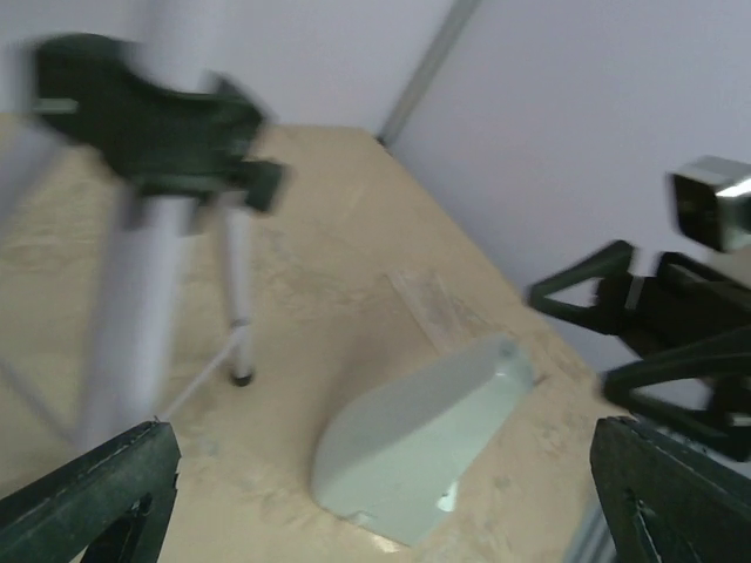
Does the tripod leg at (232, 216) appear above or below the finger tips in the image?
In the image, the tripod leg at (232, 216) is above the finger tips.
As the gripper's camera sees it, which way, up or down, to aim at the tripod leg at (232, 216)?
Shift up, then it points at the tripod leg at (232, 216).
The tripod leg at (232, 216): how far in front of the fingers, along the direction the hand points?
Roughly 11.0 cm ahead of the tips.
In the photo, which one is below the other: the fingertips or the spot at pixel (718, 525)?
In the photo, the spot at pixel (718, 525) is below the fingertips.
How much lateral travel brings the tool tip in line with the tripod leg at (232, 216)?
Best guess: 6.2 cm to the left.
